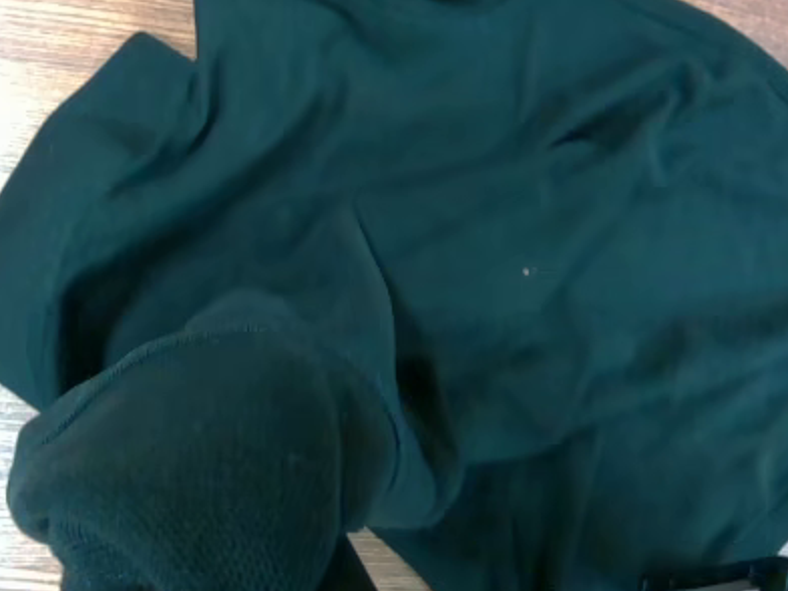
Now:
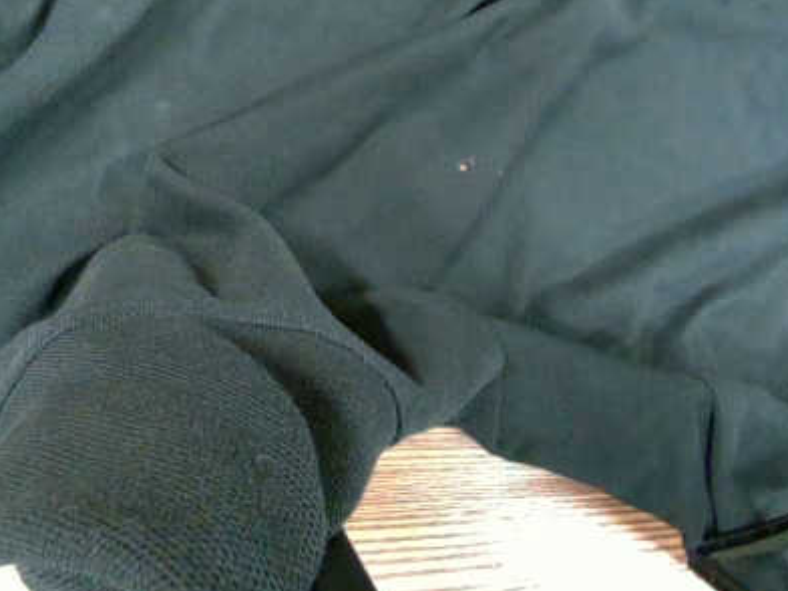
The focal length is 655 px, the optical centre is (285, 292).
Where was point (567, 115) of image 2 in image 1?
[609, 245]
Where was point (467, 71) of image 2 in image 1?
[530, 198]
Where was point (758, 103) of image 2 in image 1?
[768, 256]
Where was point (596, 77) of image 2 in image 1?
[635, 217]
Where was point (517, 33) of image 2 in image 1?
[574, 172]
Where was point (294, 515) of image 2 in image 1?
on the gripper
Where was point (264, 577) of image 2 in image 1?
on the gripper
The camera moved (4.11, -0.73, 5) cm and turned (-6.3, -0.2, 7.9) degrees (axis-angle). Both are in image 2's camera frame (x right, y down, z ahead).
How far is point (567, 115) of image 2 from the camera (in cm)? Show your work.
In image 1: (609, 245)
Lens distortion: small
Without the rotation = (609, 245) rotated by (6.3, 0.2, -7.9) degrees = (603, 126)
Parallax in x = 603 - 567 = 36 px
Pixels from centre = 603 - 285 = 318 px
Depth = (focal length * move right - pixels from centre * move ahead) / parallax = (655 * 4.11 - 318 * 5) / 36 = (2692.05 - 1590) / 36 = 1102.05 / 36 = 30.6 cm
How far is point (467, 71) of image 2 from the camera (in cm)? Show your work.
In image 1: (530, 198)
Lens distortion: small
Without the rotation = (530, 198) rotated by (6.3, 0.2, -7.9) degrees = (518, 89)
Parallax in x = 518 - 467 = 51 px
Pixels from centre = 518 - 285 = 233 px
Depth = (focal length * move right - pixels from centre * move ahead) / parallax = (655 * 4.11 - 233 * 5) / 51 = (2692.05 - 1165) / 51 = 1527.05 / 51 = 29.9 cm
